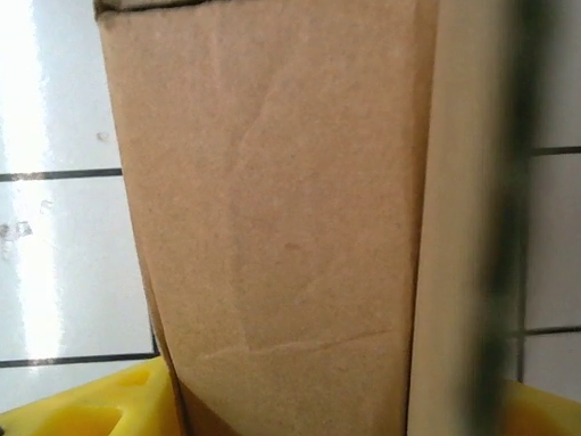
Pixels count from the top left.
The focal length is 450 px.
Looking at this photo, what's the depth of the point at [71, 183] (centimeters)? About 22.6 cm
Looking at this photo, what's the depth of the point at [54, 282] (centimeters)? About 23.3 cm
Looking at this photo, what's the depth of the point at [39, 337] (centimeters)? About 23.6 cm
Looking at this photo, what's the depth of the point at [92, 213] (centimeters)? About 22.9 cm
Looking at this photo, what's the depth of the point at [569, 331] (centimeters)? About 25.1 cm
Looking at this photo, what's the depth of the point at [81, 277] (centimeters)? About 23.3 cm
